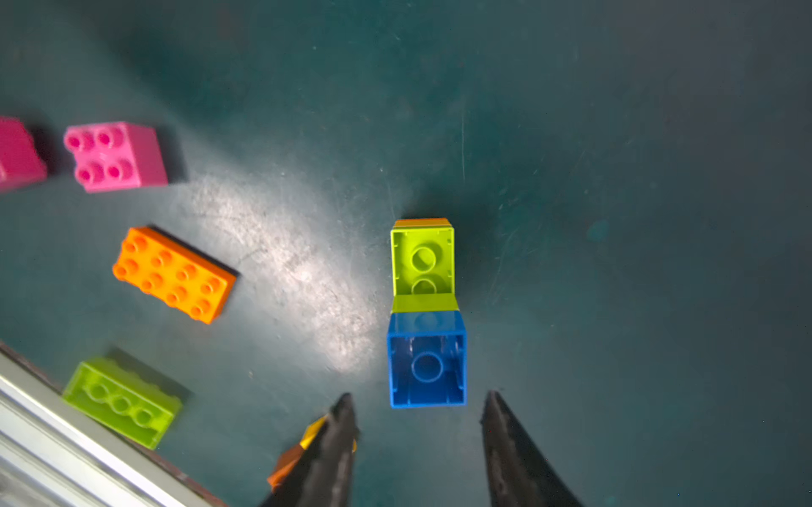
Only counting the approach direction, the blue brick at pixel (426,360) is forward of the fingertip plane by 2.9cm.
